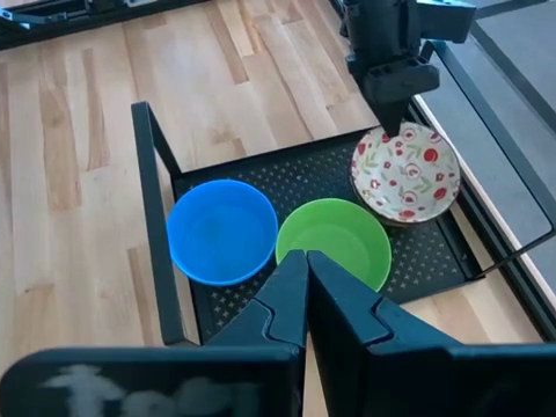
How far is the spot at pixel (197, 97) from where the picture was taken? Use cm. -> approx. 55.7 centimetres
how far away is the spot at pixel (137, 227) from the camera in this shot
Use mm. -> approx. 464 millimetres
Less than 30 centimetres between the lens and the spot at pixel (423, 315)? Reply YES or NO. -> NO
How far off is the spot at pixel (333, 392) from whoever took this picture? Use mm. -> approx. 81 millimetres
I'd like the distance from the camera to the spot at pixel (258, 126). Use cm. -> approx. 53.1 centimetres
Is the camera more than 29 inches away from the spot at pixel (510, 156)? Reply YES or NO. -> NO
